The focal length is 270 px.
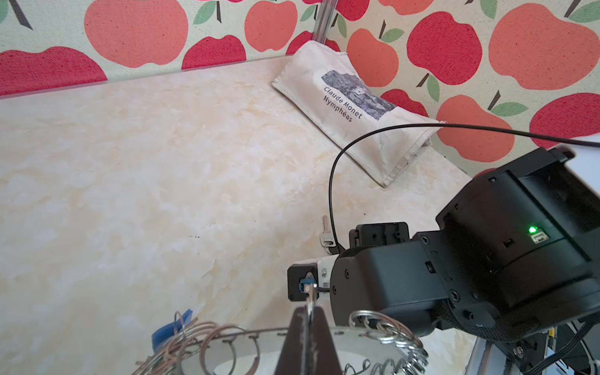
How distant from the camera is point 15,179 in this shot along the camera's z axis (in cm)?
35.6

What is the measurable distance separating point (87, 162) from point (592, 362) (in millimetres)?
794

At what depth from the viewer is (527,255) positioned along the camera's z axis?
154 millimetres

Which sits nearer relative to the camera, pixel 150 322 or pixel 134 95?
pixel 150 322

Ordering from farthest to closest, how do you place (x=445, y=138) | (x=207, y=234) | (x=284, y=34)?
(x=284, y=34), (x=445, y=138), (x=207, y=234)

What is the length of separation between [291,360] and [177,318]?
0.286 meters

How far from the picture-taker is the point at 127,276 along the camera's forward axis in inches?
12.74

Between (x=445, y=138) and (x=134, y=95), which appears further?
(x=445, y=138)

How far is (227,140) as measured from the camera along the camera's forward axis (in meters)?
0.500

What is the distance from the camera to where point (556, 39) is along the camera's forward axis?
1.641 ft

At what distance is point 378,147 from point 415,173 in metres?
0.120

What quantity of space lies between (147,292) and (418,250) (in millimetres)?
294

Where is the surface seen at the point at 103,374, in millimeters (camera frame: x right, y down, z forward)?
(-182, 161, 270)

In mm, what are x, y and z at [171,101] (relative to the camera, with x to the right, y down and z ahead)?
(-252, -159, 525)

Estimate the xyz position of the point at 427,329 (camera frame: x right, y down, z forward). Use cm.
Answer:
(8.4, 8.7, 18.4)

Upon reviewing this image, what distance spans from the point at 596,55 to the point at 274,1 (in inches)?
27.54

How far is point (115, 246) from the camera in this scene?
0.340 metres

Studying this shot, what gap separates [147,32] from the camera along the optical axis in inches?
21.04

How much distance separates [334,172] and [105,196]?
1.194 ft

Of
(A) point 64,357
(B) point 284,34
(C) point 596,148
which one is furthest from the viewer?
(B) point 284,34

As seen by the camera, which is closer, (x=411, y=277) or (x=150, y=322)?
(x=411, y=277)

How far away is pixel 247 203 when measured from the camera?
1.404 feet

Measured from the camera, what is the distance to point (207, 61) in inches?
26.25
